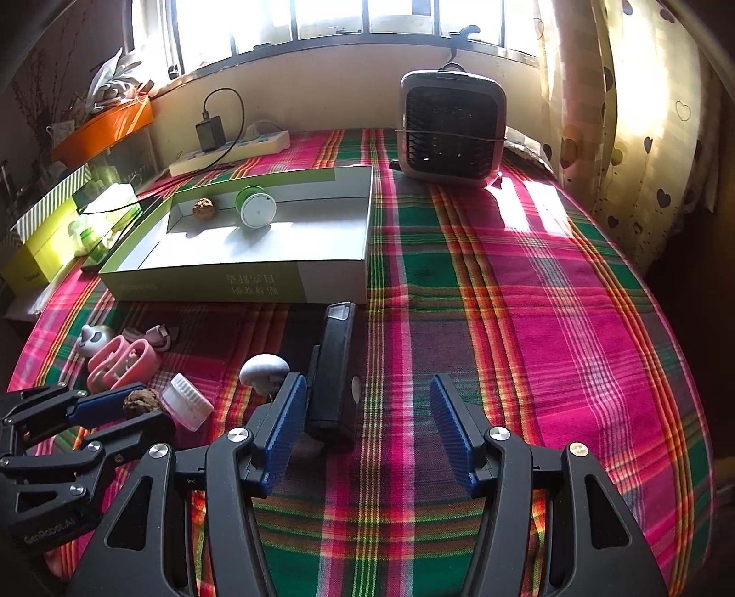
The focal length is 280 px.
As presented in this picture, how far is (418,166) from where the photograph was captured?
0.913 ft

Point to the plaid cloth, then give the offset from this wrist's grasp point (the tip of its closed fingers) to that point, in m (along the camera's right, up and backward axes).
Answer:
[528,285], offset (0.120, 0.053, -0.055)

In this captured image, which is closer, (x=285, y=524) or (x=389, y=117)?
(x=285, y=524)

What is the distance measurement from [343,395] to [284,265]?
82 millimetres

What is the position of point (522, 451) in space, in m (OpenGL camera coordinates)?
(0.045, -0.041, -0.065)

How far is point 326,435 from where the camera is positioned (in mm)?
110

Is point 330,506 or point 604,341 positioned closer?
point 330,506

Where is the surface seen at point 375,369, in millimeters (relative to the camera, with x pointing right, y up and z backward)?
(6, -33, -149)

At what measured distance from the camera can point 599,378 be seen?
12.9 centimetres

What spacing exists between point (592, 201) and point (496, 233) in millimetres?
296

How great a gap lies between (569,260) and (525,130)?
0.452 meters

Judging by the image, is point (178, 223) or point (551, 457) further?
point (178, 223)

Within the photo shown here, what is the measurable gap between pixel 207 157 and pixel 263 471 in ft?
1.806

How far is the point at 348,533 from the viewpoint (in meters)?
0.093

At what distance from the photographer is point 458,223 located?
0.237 m

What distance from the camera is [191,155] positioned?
1.417 ft

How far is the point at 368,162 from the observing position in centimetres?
35.1

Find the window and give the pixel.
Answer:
(367, 18)

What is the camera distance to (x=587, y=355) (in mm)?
141
